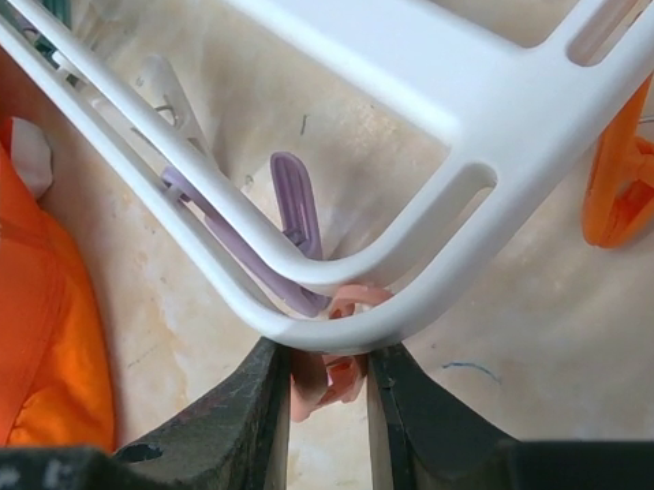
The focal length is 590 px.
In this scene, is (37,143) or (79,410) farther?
(37,143)

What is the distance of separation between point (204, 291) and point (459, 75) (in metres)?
0.15

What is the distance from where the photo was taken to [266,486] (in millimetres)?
93

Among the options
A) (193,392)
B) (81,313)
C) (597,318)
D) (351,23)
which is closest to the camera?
(351,23)

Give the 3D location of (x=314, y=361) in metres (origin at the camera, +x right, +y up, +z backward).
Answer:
(-0.003, -0.025, -0.129)

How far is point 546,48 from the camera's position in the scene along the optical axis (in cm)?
11.4

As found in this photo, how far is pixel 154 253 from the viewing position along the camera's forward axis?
255mm

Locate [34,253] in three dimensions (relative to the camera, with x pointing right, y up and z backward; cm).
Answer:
(-12.6, -0.4, -25.9)

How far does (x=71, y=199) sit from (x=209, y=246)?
0.18 metres

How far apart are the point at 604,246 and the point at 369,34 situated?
0.08 metres

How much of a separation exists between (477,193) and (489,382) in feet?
0.24

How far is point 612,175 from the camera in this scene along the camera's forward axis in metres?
0.14

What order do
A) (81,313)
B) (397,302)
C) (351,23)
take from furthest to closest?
(81,313) > (351,23) > (397,302)

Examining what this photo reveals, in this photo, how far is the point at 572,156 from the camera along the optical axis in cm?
10.7

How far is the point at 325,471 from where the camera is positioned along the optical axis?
0.20 metres

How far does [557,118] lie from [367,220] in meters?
0.10

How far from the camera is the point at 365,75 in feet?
0.44

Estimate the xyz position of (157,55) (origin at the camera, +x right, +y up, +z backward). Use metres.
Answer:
(-0.073, 0.082, -0.258)

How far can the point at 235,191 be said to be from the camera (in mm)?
139

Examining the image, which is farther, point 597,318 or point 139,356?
point 139,356

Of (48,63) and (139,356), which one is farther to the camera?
(139,356)

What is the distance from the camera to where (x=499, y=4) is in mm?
179

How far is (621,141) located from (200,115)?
166 millimetres
